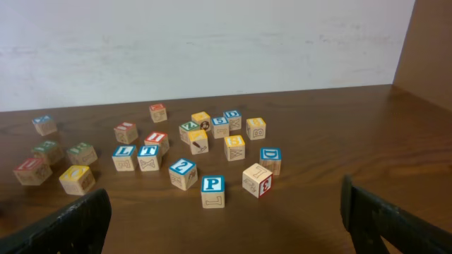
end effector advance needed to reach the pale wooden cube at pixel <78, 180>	18.0 cm.
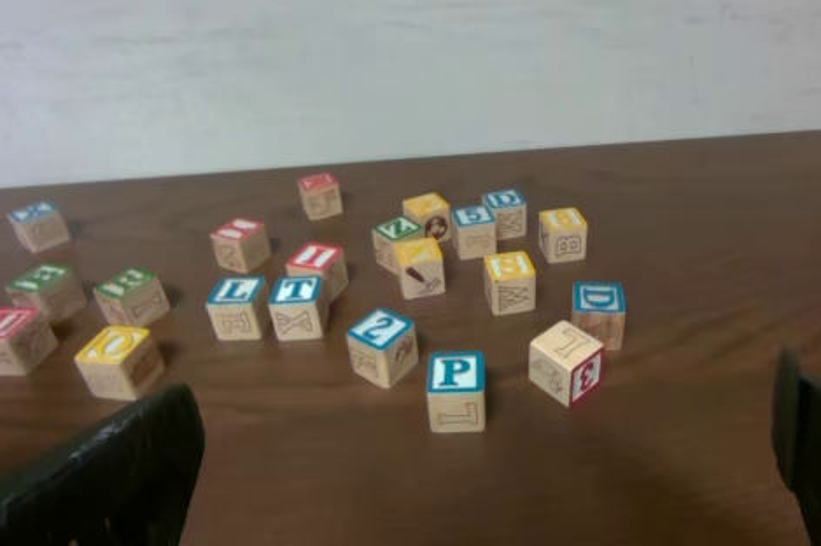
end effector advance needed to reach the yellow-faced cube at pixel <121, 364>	18.0 cm.
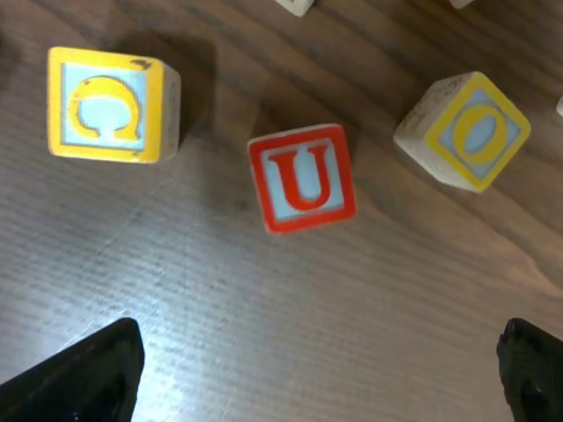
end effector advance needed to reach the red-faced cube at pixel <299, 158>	4.4 cm.
